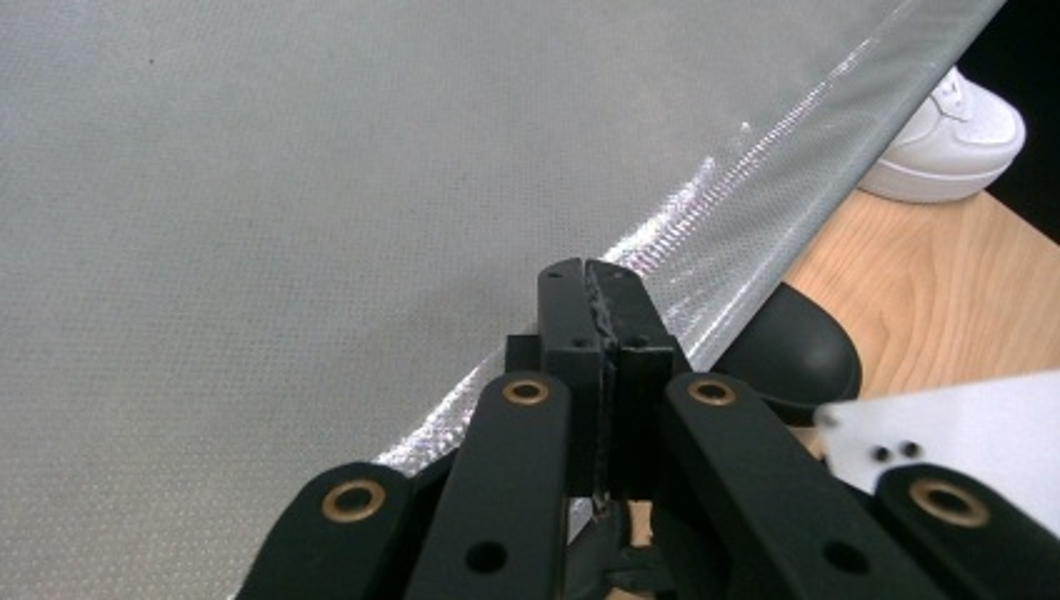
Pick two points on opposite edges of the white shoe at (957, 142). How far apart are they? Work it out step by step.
True span ≈ 10.0 cm
Endpoints: (912, 200), (996, 95)
Span in pixels = √((996 − 912)² + (200 − 95)²) = 134 px
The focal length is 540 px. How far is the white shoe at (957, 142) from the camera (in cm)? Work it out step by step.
Depth = focal length × true span ÷ span in pixels = 540 × 10.0 ÷ 134 = 40.3 cm
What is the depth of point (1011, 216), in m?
0.458
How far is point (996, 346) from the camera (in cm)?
39.1
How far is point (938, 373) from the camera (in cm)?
36.9
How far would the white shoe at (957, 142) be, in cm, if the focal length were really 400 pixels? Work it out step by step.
Depth = focal length × true span ÷ span in pixels = 400 × 10.0 ÷ 134 = 29.9 cm
